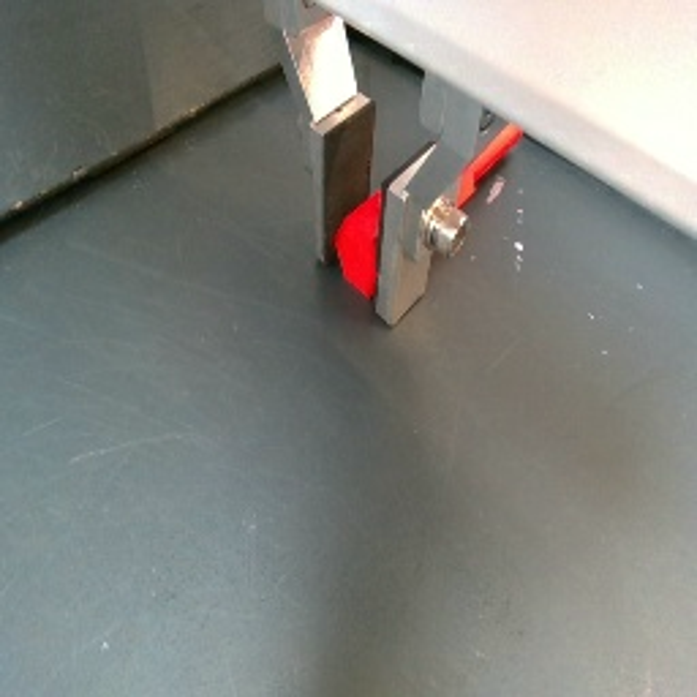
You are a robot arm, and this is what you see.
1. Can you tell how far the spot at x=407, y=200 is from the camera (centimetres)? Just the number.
11.9
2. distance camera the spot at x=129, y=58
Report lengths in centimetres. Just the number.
17.5
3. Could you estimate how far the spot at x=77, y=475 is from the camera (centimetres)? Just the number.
11.3
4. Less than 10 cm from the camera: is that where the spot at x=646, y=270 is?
No.
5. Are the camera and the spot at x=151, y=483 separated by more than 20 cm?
No.
